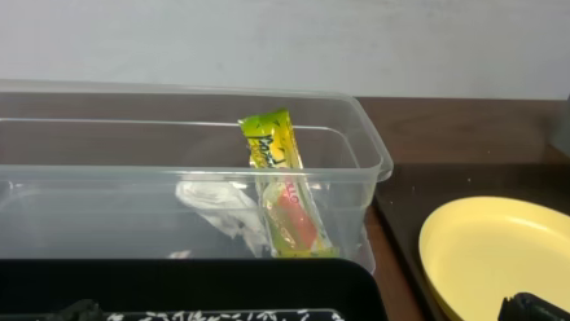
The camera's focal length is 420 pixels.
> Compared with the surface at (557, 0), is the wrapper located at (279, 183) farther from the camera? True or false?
False.
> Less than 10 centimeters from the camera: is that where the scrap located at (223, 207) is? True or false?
False.
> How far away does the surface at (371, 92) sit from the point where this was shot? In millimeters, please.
Roughly 635 millimeters.
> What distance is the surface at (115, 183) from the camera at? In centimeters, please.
Roughly 24.9 centimeters.
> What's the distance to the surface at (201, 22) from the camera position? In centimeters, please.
Roughly 55.2 centimeters.
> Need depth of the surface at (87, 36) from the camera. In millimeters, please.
Roughly 542 millimeters.
